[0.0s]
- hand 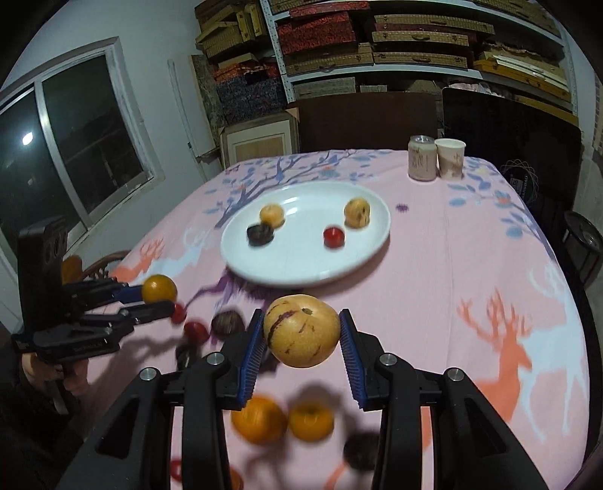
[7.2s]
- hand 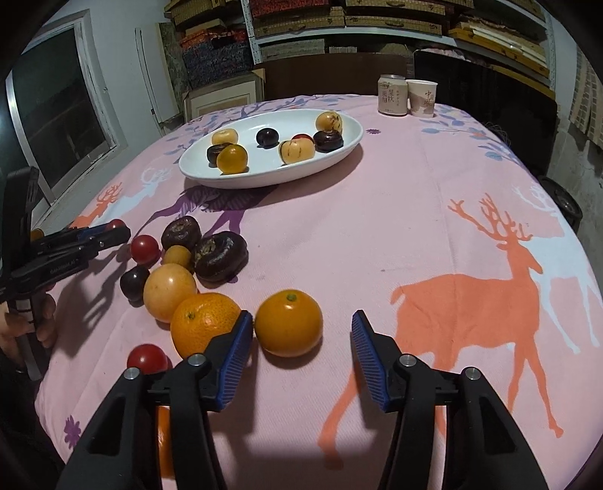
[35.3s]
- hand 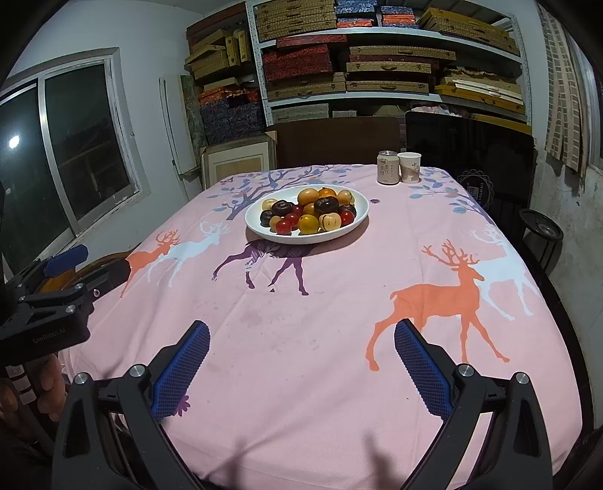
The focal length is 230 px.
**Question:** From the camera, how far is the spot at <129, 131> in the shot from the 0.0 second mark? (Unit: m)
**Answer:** around 1.01 m

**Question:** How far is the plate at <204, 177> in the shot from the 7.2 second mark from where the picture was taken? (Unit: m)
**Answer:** around 0.21 m

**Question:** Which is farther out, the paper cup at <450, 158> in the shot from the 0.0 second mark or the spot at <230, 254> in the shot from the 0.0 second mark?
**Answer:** the paper cup at <450, 158> in the shot from the 0.0 second mark

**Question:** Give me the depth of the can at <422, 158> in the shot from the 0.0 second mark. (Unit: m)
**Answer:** around 0.40 m

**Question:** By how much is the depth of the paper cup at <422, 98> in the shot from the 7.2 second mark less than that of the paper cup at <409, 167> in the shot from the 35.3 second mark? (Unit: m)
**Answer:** 0.22 m

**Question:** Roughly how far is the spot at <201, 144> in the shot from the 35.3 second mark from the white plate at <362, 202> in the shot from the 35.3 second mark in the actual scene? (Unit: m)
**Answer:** around 1.74 m

